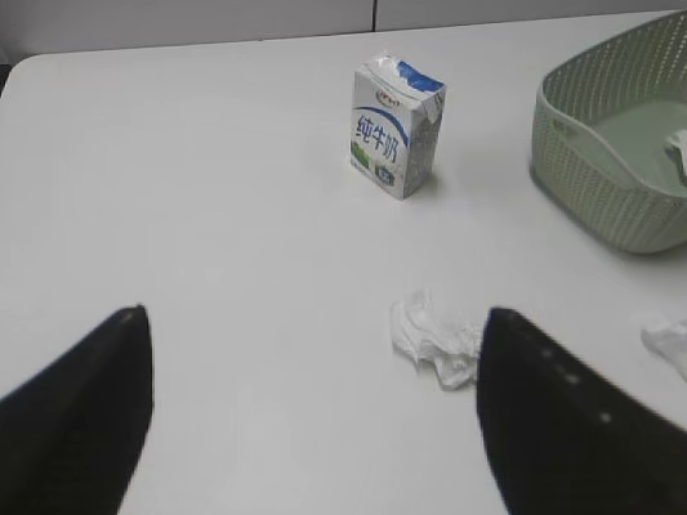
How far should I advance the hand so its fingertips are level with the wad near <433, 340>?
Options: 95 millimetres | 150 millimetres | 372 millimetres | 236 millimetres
236 millimetres
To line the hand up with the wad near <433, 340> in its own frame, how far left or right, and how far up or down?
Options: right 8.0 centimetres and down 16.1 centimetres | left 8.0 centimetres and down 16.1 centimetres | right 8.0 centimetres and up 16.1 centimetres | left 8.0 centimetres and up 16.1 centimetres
right 8.0 centimetres and down 16.1 centimetres
